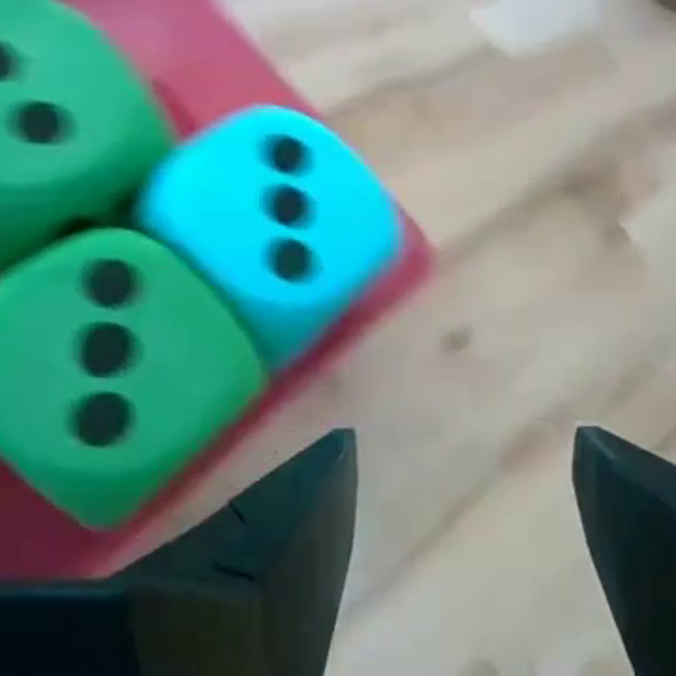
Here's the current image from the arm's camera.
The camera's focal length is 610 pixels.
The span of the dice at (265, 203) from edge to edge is 8.2 cm.
